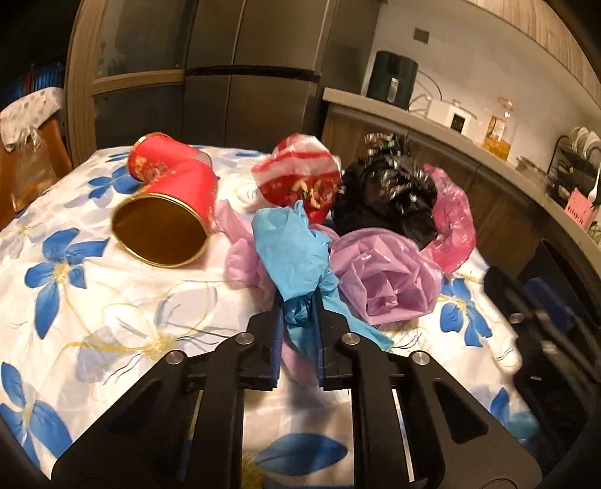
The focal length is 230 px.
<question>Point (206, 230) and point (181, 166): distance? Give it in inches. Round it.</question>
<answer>3 in.</answer>
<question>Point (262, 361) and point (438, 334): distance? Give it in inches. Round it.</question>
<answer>6 in.</answer>
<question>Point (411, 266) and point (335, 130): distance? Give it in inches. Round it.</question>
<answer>32 in.</answer>
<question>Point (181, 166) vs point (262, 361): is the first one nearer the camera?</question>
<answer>No.</answer>
